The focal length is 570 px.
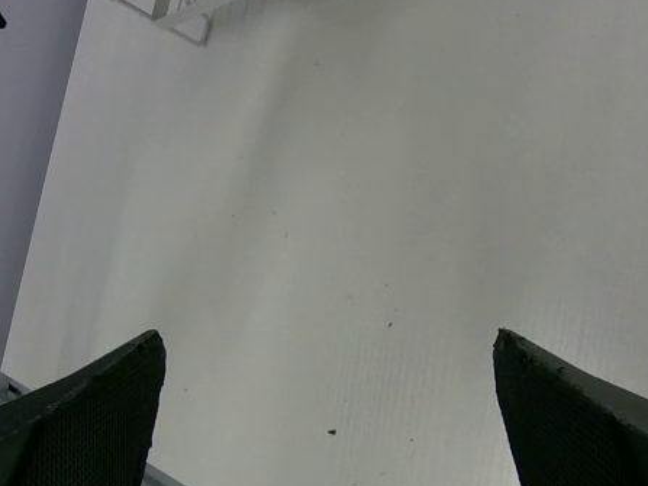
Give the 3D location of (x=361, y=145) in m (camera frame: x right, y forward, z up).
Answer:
(0.026, 0.390, 0.066)

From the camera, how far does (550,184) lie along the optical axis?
288mm

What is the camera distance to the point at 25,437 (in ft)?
0.271

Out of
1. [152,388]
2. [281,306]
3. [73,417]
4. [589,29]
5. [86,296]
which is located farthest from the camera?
[86,296]

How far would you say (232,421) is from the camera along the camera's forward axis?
422mm

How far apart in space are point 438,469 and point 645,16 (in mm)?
251

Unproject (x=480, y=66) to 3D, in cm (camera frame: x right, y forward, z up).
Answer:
(9.3, 33.5, 10.4)

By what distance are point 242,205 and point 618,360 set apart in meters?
0.310

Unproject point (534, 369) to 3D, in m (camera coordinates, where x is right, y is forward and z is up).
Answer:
(0.044, 0.117, -0.026)

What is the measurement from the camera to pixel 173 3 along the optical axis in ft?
1.935

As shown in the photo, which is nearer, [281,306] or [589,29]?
[589,29]

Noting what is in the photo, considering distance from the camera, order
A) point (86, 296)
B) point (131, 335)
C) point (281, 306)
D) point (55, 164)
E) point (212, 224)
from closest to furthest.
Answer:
point (281, 306) < point (212, 224) < point (131, 335) < point (86, 296) < point (55, 164)

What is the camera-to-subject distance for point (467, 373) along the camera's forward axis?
29.8 centimetres

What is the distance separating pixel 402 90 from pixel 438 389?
193mm

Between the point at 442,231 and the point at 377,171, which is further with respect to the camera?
the point at 377,171

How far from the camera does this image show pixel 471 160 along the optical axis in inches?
12.78

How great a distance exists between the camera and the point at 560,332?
0.881 feet

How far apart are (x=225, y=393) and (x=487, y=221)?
244 millimetres

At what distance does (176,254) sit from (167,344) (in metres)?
0.083

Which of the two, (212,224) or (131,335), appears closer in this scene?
(212,224)

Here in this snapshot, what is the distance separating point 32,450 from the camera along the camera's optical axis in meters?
0.084

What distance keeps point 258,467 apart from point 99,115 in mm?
523

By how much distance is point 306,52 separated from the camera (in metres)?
0.456
